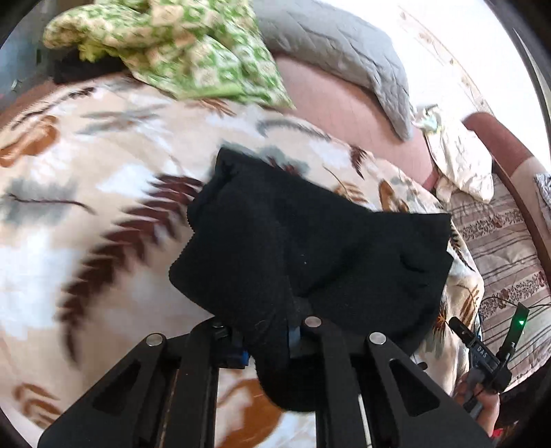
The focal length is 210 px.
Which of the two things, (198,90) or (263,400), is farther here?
(198,90)

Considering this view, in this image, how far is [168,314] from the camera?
0.141 m

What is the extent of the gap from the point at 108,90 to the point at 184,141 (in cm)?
25.7

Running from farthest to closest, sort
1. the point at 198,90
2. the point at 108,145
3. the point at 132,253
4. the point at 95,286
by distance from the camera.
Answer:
the point at 198,90, the point at 108,145, the point at 132,253, the point at 95,286

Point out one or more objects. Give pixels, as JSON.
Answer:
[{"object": "pants", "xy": [310, 248]}]

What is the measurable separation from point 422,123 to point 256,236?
2.406 ft

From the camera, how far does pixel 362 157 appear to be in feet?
1.554

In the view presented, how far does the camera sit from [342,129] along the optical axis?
0.520 m

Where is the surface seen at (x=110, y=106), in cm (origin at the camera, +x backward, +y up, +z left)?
(-25.0, 20.5, 26.7)

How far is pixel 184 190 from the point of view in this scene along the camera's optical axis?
0.703ft

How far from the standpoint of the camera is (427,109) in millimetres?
621

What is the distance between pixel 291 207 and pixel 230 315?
0.145 meters

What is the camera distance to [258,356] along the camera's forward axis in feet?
0.255

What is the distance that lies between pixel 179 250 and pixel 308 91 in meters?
0.508

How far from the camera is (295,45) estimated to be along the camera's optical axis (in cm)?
37.2

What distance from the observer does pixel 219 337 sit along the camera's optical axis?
0.078 m

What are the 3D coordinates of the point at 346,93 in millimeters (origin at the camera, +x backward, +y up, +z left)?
(-462, 355, -220)

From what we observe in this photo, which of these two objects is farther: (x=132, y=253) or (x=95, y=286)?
(x=132, y=253)
